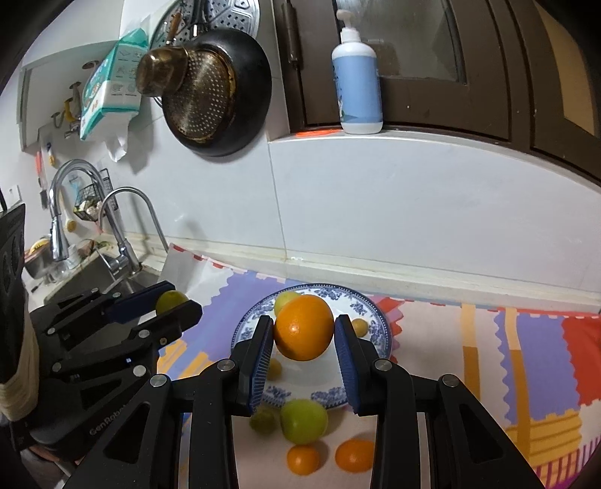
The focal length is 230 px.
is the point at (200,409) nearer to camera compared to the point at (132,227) yep
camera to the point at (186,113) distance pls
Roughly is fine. about 27 cm
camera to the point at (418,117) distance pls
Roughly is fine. about 26 cm
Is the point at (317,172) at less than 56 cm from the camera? yep
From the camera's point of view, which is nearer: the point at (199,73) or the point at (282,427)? the point at (282,427)
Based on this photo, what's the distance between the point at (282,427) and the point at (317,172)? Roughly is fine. about 31 cm
